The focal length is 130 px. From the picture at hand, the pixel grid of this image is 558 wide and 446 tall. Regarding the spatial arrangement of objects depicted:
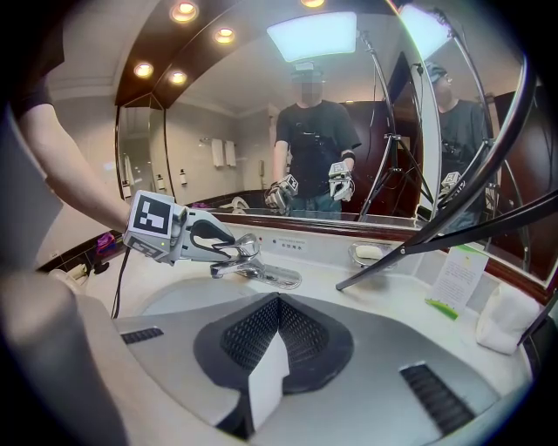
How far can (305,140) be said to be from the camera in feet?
2.533

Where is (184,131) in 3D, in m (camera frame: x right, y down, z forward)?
(-1.071, -1.050, 1.098)

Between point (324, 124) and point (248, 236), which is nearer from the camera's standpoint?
point (248, 236)

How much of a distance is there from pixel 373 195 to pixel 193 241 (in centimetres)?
52.0

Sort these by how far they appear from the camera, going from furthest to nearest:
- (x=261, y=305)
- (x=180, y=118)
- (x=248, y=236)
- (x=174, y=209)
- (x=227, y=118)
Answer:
(x=227, y=118) > (x=180, y=118) > (x=248, y=236) > (x=174, y=209) > (x=261, y=305)

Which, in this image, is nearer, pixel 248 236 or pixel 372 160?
pixel 248 236

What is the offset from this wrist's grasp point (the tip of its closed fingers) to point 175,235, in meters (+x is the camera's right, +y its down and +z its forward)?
(-0.166, -0.035, 0.079)

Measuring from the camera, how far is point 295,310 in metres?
0.086

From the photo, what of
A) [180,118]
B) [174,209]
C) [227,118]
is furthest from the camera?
[227,118]

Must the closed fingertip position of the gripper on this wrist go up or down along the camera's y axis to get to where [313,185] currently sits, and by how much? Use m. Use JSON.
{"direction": "up", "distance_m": 0.328}

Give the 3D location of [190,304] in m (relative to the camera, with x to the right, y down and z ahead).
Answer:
(-0.213, 0.190, 0.249)

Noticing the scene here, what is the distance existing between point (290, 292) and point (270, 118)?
2.085 m

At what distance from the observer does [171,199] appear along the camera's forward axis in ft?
0.586

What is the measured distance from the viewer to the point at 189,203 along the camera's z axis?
1.345m

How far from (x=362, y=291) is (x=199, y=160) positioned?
1821 mm

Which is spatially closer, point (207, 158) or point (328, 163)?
point (328, 163)

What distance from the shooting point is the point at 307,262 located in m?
0.375

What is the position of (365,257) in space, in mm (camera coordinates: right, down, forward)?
(178, 68, 242)

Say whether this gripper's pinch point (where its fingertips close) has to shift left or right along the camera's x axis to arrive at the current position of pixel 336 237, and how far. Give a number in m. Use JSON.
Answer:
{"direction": "right", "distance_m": 0.147}

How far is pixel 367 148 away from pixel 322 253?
1.375 m

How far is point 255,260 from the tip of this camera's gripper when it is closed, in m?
0.227

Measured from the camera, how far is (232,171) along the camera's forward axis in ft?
5.887

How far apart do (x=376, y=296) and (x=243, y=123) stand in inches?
93.00

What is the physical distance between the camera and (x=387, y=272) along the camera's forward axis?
11.27 inches

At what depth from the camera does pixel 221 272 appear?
0.789 feet

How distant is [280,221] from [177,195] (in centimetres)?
141.4

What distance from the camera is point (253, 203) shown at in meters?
2.083
